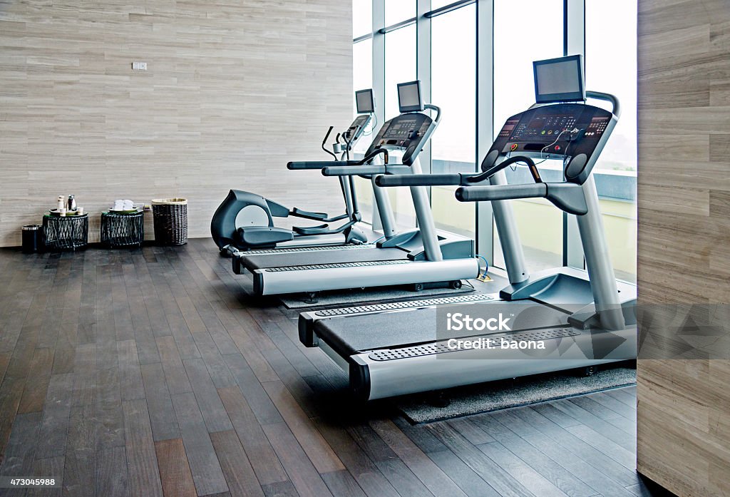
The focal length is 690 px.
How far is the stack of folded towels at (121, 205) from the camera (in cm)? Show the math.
Opposite edges: (112, 206), (134, 206)
Real size ≈ 22.9 cm
Size in pixels = 134 − 112 = 22 px
Depth = focal length × real size / size in pixels = 690 × 22.9 / 22 = 718.2 cm
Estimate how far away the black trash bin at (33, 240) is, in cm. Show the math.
Opposite edges: (32, 224), (32, 253)
Real size ≈ 28.5 cm
Size in pixels = 253 − 224 = 29 px
Depth = focal length × real size / size in pixels = 690 × 28.5 / 29 = 678.1 cm
